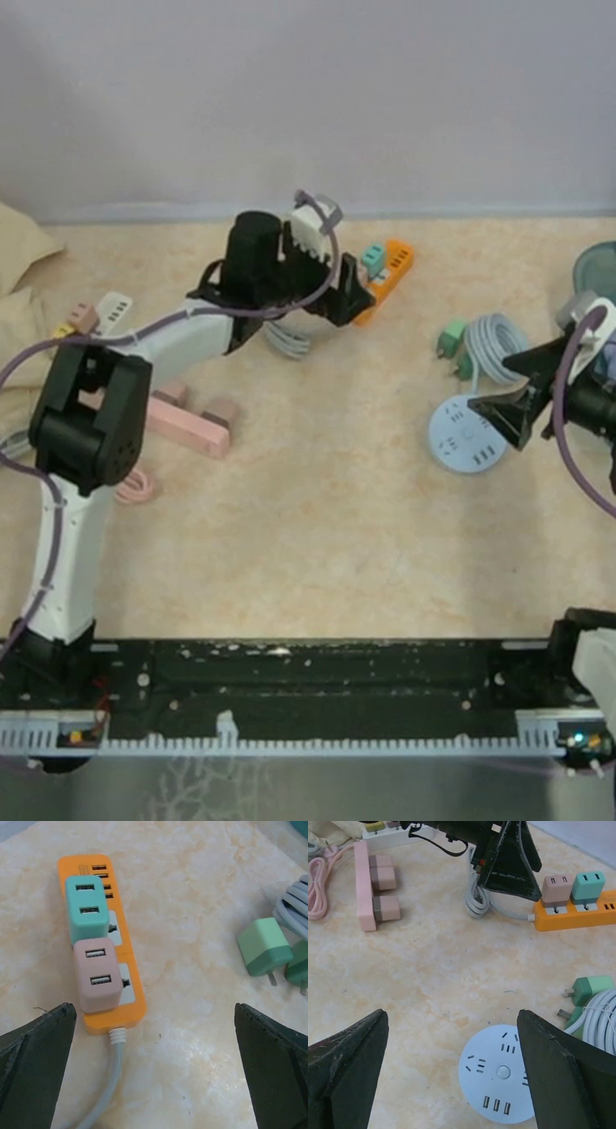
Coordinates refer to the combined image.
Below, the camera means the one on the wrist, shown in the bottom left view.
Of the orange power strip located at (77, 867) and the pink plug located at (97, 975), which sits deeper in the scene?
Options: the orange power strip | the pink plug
the orange power strip
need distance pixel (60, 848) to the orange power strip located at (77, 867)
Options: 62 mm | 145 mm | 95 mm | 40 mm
62 mm
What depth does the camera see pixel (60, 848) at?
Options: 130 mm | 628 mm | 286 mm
286 mm
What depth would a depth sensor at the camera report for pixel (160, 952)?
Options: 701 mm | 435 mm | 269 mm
269 mm
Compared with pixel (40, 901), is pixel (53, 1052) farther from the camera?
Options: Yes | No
No
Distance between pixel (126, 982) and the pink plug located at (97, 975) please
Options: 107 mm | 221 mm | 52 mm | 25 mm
52 mm
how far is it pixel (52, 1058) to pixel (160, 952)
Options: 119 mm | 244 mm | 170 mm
170 mm
